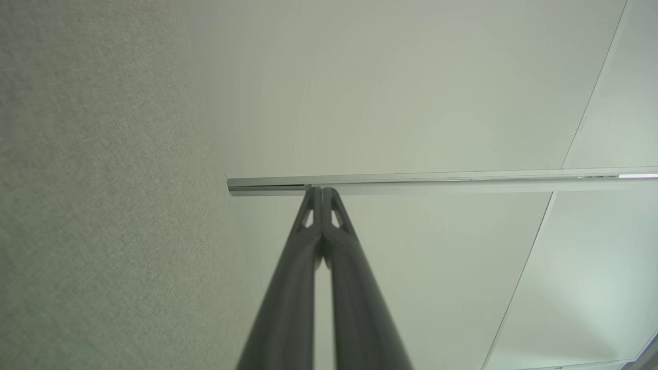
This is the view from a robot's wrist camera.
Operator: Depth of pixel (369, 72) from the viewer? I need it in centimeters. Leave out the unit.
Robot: 54.4
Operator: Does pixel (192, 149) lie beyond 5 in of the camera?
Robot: yes
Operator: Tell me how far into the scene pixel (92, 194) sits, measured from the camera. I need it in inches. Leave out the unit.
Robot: 6.3
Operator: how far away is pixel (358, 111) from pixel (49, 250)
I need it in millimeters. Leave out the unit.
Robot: 536
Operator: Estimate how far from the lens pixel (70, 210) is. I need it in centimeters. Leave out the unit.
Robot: 14.6
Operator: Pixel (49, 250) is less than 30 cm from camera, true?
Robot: yes
